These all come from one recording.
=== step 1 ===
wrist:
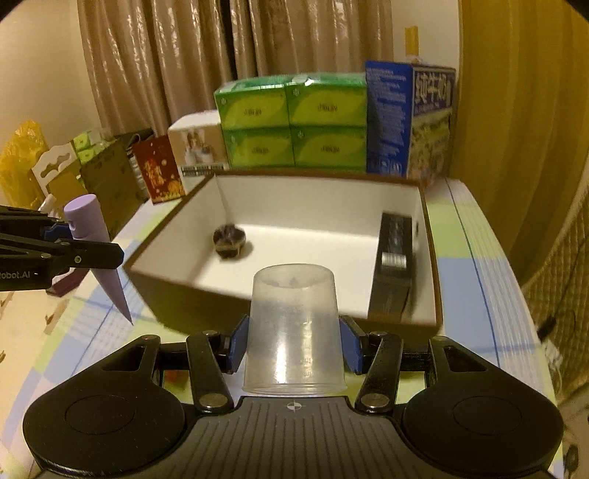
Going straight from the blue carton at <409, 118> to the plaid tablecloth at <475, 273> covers 0.27 m.
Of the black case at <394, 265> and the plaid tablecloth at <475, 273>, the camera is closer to the black case.
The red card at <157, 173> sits 0.56 m from the camera.
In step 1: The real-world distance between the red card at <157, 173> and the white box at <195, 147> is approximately 0.13 m.
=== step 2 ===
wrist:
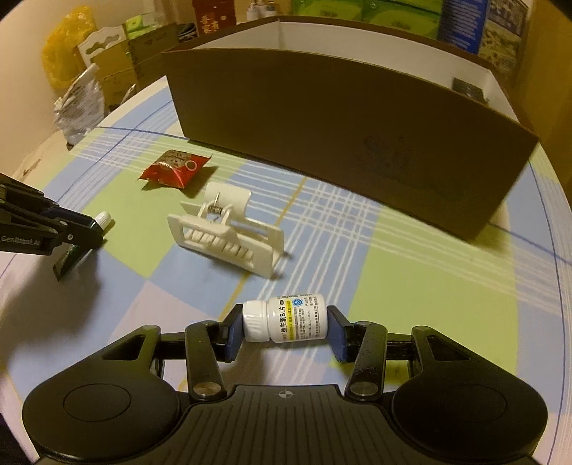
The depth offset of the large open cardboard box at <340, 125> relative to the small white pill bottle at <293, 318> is 0.06 m.
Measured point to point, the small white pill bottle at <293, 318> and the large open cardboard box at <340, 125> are 0.14 m apart.
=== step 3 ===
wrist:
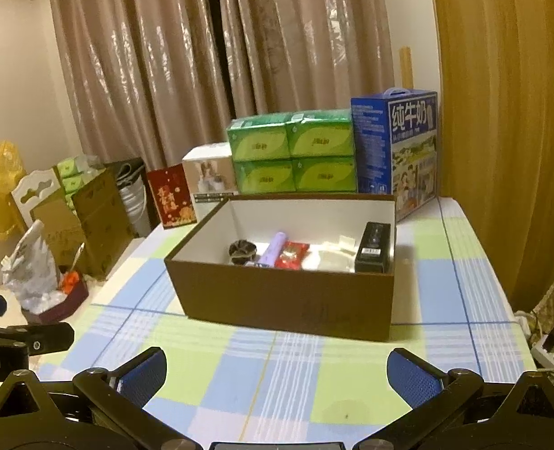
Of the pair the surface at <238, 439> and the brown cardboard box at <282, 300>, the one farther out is the brown cardboard box at <282, 300>.
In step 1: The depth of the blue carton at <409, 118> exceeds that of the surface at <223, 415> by 0.32 m.
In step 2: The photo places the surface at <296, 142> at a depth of 0.22 m.
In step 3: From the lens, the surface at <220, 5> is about 1.38 m away.
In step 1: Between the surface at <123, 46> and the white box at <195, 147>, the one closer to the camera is the white box at <195, 147>.
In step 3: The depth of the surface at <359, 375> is 0.39 m.
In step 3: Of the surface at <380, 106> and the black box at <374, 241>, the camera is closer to the black box at <374, 241>.
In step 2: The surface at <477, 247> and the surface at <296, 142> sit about 0.19 m from each other.
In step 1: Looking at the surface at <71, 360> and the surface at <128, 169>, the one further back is the surface at <128, 169>.
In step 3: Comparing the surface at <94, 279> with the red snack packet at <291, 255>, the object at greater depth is the surface at <94, 279>.
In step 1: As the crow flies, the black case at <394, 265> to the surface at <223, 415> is 0.27 m.
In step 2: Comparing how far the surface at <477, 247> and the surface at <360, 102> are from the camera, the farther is the surface at <477, 247>.
